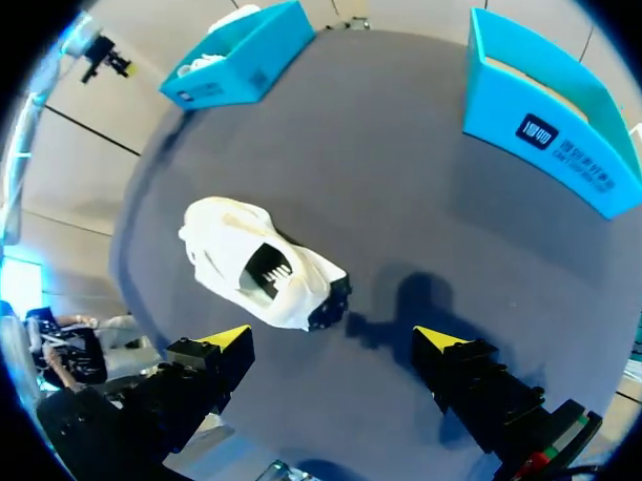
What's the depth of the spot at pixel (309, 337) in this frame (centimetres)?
I'd say 28.0 centimetres.

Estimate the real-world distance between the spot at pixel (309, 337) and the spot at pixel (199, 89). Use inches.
I'd say 23.6 inches.

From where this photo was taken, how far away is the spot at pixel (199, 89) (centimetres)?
The depth is 39.5 centimetres.

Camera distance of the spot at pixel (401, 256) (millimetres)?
Its depth is about 263 millimetres.

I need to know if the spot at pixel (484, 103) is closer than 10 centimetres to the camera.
nope

